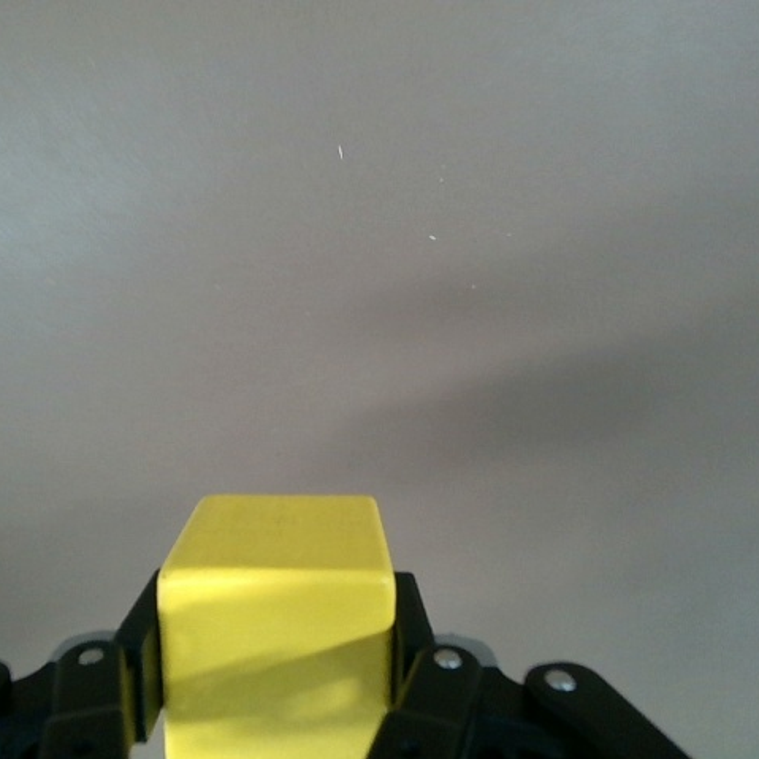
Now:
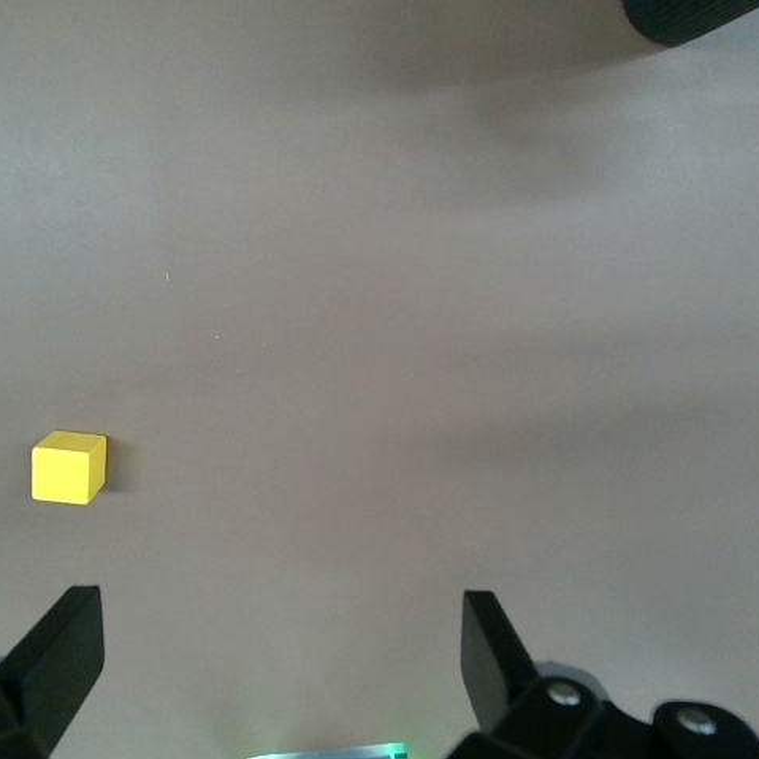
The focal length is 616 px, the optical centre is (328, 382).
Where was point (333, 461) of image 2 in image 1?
[637, 401]
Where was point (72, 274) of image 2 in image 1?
[184, 184]
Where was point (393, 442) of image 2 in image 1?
[728, 351]
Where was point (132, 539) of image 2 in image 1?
hidden
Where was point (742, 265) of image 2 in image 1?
out of view
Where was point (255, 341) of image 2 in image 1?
[494, 231]
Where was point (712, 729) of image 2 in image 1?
on the gripper
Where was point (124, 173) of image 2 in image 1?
out of view
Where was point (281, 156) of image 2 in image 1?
out of view
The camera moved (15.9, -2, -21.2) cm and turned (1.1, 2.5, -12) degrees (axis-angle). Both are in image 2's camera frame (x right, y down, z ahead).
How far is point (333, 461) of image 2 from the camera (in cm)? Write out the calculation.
Match in image 1: (637, 401)
Lens distortion: small
Corrected for the turn = (637, 401) rotated by (-1.1, -2.5, 12) degrees = (593, 472)
Parallax in x = 593 - 333 = 260 px
Pixels from centre = 593 - 328 = 265 px
Depth = (focal length * move right - pixels from centre * move ahead) / parallax = (616 * 15.9 - 265 * (-21.2)) / 260 = (9794.4 - (-5618)) / 260 = 15412.4 / 260 = 59.3 cm
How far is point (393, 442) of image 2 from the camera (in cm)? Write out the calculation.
Match in image 1: (728, 351)
Lens distortion: small
Corrected for the turn = (728, 351) rotated by (-1.1, -2.5, 12) degrees = (688, 442)
Parallax in x = 688 - 393 = 295 px
Pixels from centre = 688 - 328 = 360 px
Depth = (focal length * move right - pixels from centre * move ahead) / parallax = (616 * 15.9 - 360 * (-21.2)) / 295 = (9794.4 - (-7632)) / 295 = 17426.4 / 295 = 59.1 cm
